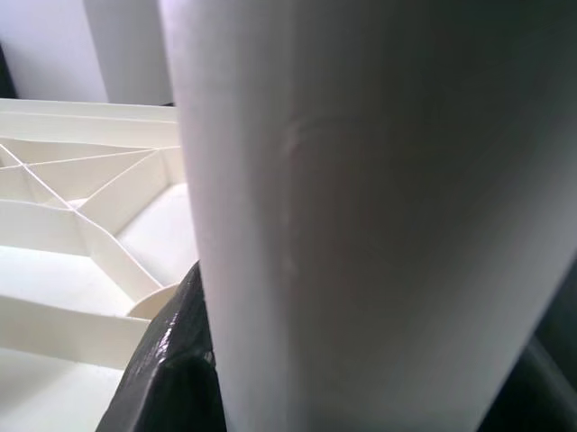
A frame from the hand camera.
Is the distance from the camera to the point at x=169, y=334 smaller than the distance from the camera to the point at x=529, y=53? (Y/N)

N.

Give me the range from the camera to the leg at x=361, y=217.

48 millimetres.

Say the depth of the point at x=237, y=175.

49 millimetres.

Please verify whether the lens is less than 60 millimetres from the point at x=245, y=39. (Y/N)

Y.

